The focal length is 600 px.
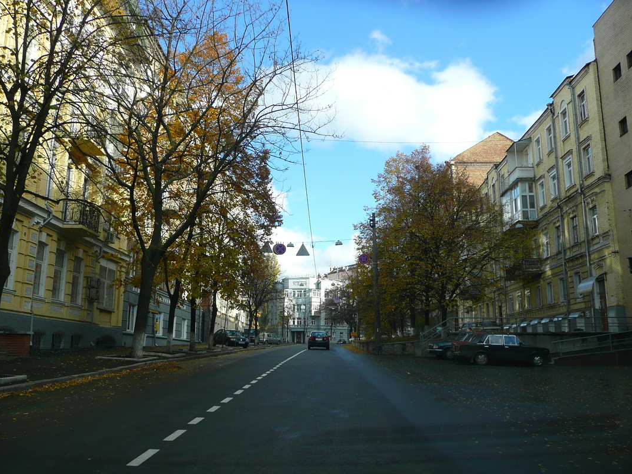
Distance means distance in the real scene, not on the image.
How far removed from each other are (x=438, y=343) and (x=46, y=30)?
24.6 metres

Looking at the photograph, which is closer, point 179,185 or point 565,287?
point 179,185

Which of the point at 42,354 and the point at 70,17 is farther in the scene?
the point at 42,354

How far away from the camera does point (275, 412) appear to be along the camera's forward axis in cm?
1043

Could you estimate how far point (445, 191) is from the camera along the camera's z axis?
1520 inches

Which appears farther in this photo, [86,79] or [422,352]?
[422,352]

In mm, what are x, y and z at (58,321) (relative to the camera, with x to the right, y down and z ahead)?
(-11588, 3796, 26956)

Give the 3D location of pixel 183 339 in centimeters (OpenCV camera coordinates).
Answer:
(-1158, 896, 5273)

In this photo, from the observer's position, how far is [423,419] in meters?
9.80

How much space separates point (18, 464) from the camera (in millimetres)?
6232

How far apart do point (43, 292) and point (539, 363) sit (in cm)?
2201

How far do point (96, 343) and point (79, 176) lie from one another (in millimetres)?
8950

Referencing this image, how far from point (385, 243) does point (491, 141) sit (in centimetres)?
3065

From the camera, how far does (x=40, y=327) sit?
2525 cm

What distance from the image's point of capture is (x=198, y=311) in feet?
199

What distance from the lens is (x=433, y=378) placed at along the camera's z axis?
18.7m

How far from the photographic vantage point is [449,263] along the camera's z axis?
36.6 m

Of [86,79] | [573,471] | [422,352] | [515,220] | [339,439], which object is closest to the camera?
[573,471]

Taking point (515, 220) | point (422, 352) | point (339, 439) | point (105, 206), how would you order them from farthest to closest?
point (515, 220)
point (422, 352)
point (105, 206)
point (339, 439)

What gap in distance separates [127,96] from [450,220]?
23859 mm

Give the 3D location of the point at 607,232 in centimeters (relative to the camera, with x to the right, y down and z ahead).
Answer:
(1565, -24, 3266)

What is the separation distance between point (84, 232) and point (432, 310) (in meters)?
27.1

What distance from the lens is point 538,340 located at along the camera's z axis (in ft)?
106
